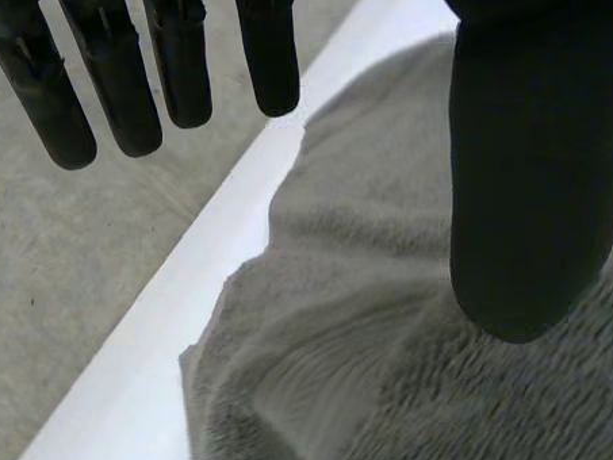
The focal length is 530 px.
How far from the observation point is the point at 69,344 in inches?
24.87

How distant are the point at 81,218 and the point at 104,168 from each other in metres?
0.071

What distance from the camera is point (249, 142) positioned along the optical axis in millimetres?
783

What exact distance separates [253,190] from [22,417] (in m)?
0.388

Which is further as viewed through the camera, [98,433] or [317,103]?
[317,103]

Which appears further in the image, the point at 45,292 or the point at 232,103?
the point at 232,103

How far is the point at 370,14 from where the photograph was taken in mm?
809

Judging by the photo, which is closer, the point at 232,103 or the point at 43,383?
the point at 43,383

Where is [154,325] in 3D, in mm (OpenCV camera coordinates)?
(-170, 107, 582)

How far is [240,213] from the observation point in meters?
0.630

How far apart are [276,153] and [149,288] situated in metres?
0.239

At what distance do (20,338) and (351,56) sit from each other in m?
0.556

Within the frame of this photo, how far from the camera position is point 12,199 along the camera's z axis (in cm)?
60.0

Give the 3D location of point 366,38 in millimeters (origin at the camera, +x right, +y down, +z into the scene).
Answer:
(81, -263, 741)

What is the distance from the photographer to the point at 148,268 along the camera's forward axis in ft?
2.263

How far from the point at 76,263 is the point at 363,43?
47.3 cm

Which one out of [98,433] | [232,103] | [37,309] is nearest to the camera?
[98,433]

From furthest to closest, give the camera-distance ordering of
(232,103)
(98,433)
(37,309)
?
(232,103), (37,309), (98,433)

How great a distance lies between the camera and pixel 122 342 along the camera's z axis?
2.003 feet

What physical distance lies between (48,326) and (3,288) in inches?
2.71

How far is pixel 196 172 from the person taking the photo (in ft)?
2.408

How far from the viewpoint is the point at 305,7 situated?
0.848m

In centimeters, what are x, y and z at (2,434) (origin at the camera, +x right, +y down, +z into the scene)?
(-35.6, 24.0, 58.7)
